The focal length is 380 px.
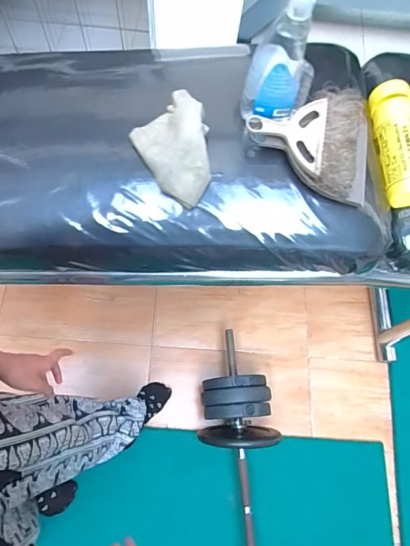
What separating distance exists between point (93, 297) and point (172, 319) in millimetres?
269

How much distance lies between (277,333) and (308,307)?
140 millimetres

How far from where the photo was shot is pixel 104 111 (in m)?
0.789

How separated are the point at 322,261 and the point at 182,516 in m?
0.837

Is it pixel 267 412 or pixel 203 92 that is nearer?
pixel 203 92

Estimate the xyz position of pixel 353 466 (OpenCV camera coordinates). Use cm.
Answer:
(41.9, 55.4, 111.5)

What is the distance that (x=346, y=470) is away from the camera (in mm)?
1109

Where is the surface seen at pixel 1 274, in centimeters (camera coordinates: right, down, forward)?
(-38.7, 0.3, 69.7)

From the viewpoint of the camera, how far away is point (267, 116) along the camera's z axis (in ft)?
2.026

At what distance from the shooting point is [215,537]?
3.334ft

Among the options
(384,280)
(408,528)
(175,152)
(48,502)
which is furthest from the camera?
(408,528)

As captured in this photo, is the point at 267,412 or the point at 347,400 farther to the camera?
the point at 347,400

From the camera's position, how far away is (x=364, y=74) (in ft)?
2.583

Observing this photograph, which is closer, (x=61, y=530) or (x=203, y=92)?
(x=203, y=92)

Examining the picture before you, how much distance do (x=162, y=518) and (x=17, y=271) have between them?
0.798 meters

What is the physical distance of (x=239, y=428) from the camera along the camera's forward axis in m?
1.016

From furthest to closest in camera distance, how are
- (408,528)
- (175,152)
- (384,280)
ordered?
(408,528)
(384,280)
(175,152)

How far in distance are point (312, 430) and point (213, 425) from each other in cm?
29.3

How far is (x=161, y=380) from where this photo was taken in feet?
3.802

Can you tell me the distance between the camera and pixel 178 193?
0.597 meters

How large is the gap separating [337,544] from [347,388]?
414 millimetres

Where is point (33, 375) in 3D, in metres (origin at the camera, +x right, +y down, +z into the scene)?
(-0.239, 0.143, 0.511)

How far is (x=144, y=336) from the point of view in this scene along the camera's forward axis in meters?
1.204
